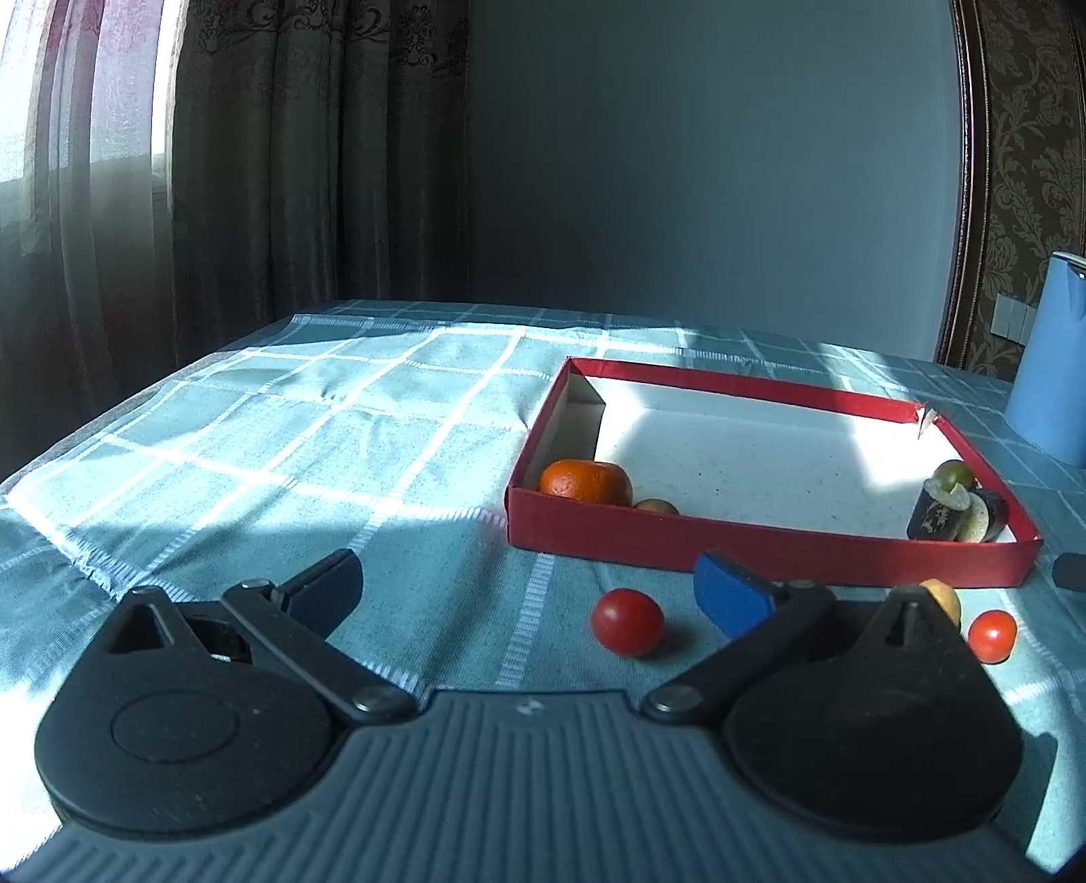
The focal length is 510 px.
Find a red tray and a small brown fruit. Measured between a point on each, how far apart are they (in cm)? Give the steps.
Red tray: pixel (768, 558), depth ≈ 20.5 cm
Small brown fruit: pixel (656, 507), depth ≈ 22.5 cm
Gap across the image ≈ 5.4 cm
Depth gap = 22.5 − 20.5 = 2.0 cm
Straight-line distance = √(gap across the image² + depth gap²) = √(5.4² + 2.0²) = 5.8 cm
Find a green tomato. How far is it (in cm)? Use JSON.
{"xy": [953, 472], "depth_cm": 25.2}
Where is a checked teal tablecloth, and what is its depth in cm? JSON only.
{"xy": [286, 433], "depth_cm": 32.4}
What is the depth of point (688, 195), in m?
1.05
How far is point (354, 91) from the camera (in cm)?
81.2
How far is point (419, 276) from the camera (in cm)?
120.7
